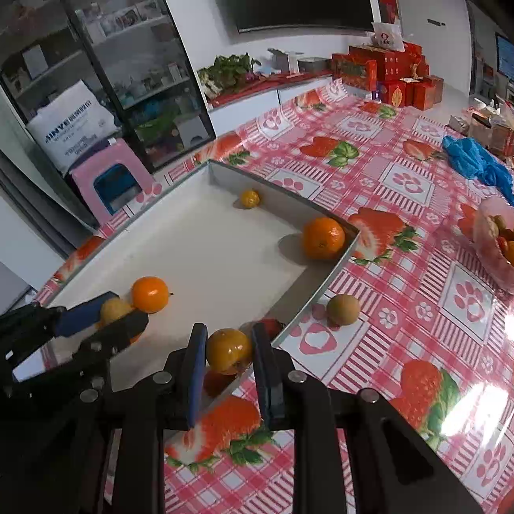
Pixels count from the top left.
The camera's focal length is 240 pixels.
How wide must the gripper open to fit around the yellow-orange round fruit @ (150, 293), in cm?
3.5 cm.
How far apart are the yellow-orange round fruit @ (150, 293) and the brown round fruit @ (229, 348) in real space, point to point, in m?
0.122 m.
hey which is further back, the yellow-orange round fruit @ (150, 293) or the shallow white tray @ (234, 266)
The shallow white tray.
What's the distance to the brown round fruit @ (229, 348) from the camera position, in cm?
10.7 cm.
